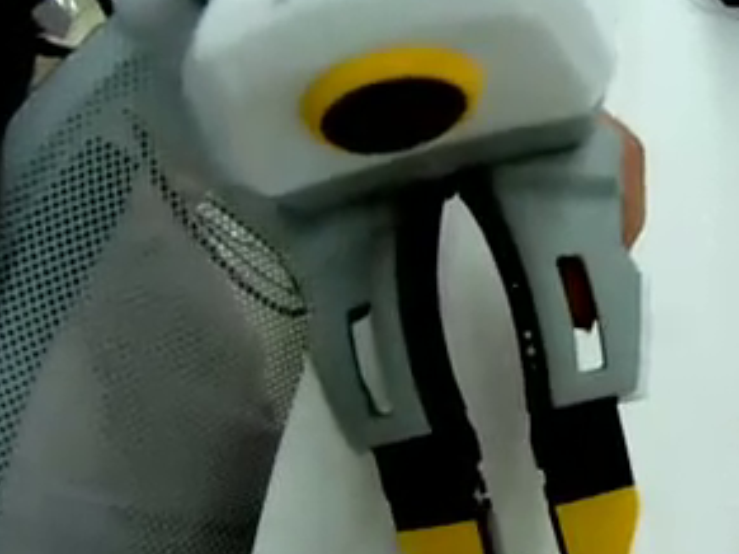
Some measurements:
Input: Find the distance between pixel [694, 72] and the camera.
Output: 283 mm
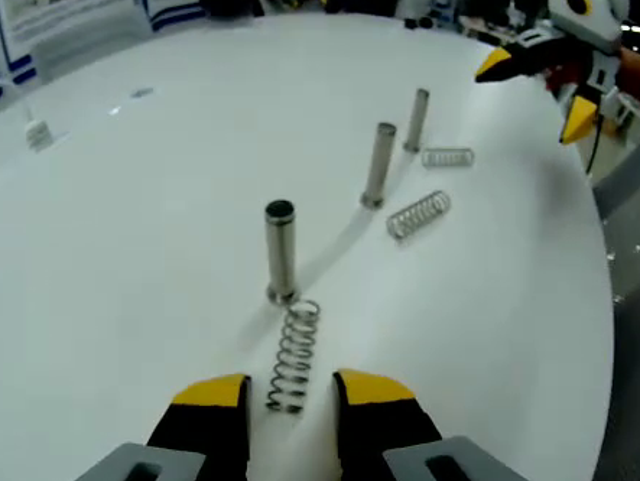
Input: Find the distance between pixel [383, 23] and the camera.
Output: 1041 mm
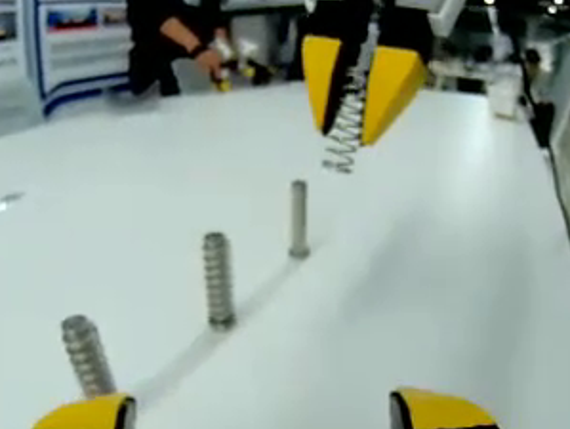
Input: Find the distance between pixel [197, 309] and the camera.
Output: 241 mm
